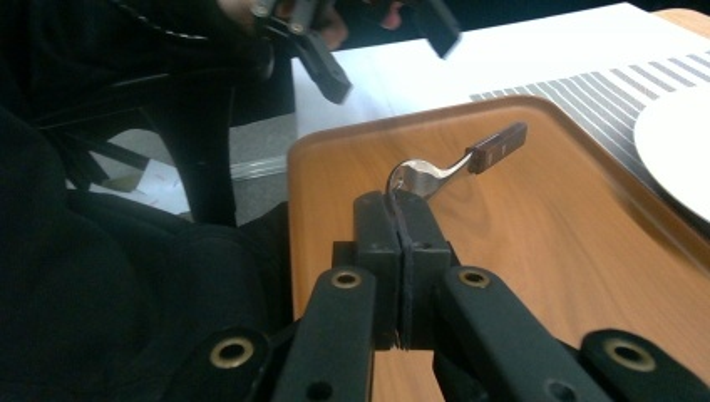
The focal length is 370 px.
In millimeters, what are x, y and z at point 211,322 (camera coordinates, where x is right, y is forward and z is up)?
(-90, 230, -77)

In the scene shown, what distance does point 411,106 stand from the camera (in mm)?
403

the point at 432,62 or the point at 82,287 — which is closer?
the point at 82,287

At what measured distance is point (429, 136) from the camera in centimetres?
35.7

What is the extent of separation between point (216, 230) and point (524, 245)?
0.241 m

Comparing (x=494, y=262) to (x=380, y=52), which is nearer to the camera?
(x=494, y=262)

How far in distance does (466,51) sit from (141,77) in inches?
15.24

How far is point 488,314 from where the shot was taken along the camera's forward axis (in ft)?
0.203

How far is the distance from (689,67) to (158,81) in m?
0.566

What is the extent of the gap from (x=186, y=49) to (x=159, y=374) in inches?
11.64

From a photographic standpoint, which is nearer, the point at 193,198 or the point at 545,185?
the point at 545,185

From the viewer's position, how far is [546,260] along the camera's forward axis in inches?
9.60

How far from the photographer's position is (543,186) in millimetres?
291

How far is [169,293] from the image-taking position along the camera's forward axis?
10.16 inches

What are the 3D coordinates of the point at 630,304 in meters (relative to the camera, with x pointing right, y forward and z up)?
(0.165, 0.216, -0.062)

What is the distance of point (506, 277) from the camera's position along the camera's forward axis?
239mm

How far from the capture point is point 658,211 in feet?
0.834

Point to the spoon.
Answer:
(434, 171)
